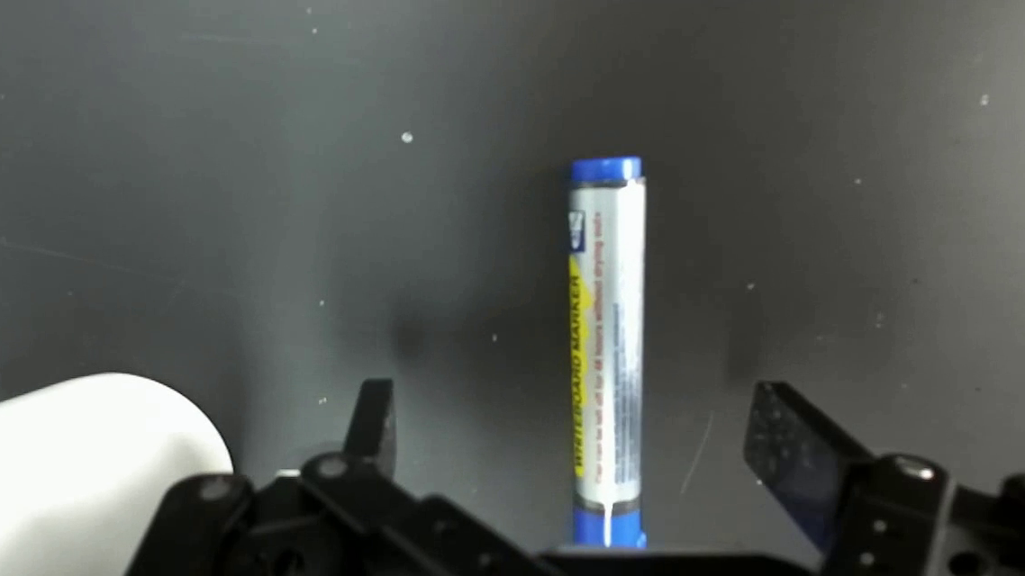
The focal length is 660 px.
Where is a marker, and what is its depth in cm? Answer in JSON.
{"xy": [608, 341], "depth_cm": 16.7}
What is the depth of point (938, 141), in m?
0.167
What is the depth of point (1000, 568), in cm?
11.1
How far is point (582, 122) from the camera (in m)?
0.172
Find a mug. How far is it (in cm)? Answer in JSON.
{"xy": [53, 514], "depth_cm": 12.9}
